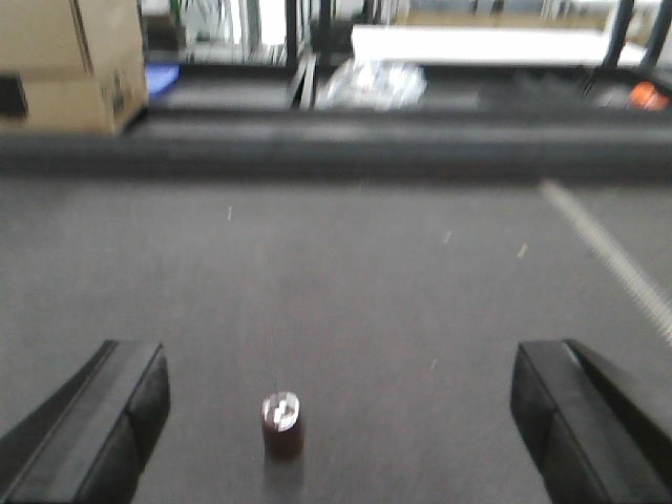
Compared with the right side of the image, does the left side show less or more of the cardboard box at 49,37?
more
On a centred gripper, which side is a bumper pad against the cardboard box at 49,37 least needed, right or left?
right
